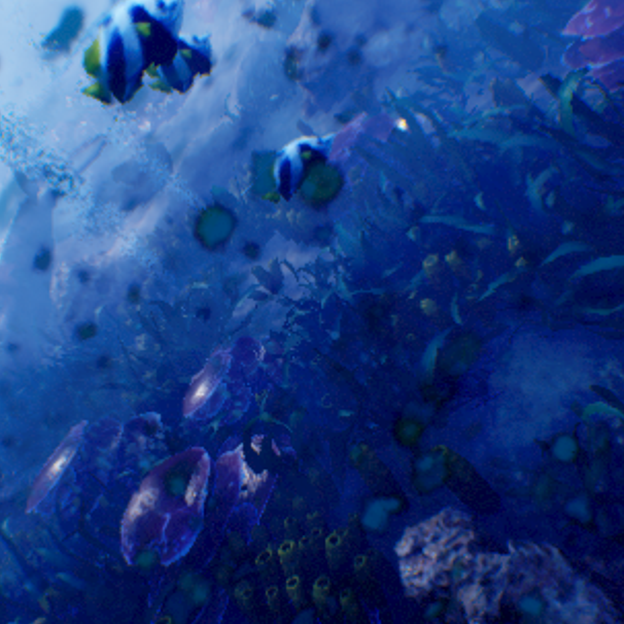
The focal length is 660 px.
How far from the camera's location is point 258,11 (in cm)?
1776

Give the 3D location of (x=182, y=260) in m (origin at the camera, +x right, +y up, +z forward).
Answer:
(-2.35, 0.88, 11.57)

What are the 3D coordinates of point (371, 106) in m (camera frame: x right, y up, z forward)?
(0.84, 3.08, 10.37)

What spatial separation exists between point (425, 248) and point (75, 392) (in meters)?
6.37

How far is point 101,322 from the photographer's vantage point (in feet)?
37.8

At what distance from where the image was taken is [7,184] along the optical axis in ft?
105

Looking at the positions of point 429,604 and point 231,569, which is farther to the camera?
point 231,569

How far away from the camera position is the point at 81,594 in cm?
496

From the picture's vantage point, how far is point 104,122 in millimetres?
27858

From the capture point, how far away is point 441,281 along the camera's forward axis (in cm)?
594

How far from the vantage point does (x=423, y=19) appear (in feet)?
37.3

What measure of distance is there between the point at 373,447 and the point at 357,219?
10.4 feet

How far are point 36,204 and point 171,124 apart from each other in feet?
13.0

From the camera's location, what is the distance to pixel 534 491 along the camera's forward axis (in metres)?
4.14

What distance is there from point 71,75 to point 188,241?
27257 mm

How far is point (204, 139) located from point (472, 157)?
26.6 feet

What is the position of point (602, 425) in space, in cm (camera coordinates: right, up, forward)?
(190, -77, 454)

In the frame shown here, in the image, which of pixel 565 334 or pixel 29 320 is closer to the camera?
pixel 565 334

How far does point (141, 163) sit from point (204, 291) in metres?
6.01

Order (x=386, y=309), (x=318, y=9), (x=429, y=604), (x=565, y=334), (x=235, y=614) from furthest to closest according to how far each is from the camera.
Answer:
(x=318, y=9), (x=386, y=309), (x=565, y=334), (x=235, y=614), (x=429, y=604)

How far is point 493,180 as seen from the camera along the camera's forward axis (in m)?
6.77

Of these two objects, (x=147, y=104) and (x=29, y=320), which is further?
(x=147, y=104)

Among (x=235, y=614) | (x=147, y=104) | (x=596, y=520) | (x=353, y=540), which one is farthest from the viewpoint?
(x=147, y=104)
